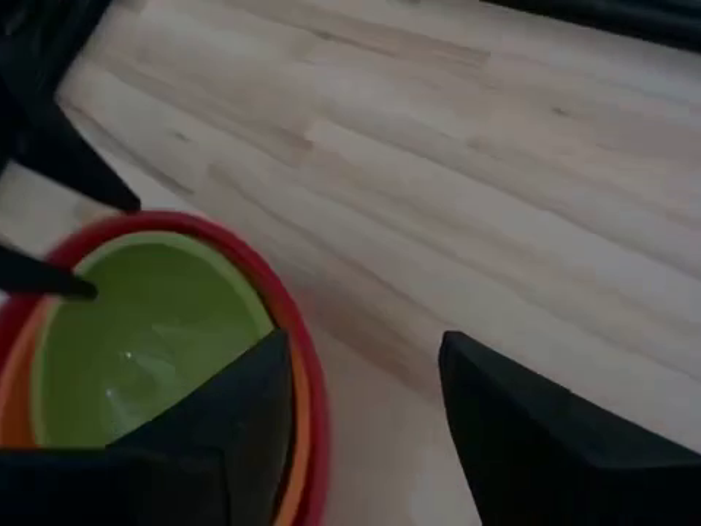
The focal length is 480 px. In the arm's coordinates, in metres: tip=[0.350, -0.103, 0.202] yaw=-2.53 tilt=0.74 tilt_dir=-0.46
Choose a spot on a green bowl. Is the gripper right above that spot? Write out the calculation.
Green bowl: pixel (135, 345)
Spot straight below the gripper: (468, 379)
Gap right in the picture ≈ -0.211 m
Gap up in the picture ≈ 0.022 m
Picture right, in the arm's axes = (cos(yaw), sin(yaw)) = (cos(-2.53), sin(-2.53)) = (-0.819, -0.574)
Picture up, in the arm's axes = (-sin(yaw), cos(yaw)) = (0.574, -0.819)
Move = gap right × picture right + gap up × picture up = -0.211 × (-0.819, -0.574) + 0.022 × (0.574, -0.819) = (0.185, 0.103) m
New position = tip + move = (0.350, -0.103) + (0.185, 0.103) = (0.535, 0.000) m
Distance to move = √(0.185² + 0.103²) = 0.212 m
Lined up (within 0.02 m)? 0.212 ≥ 0.02, so no
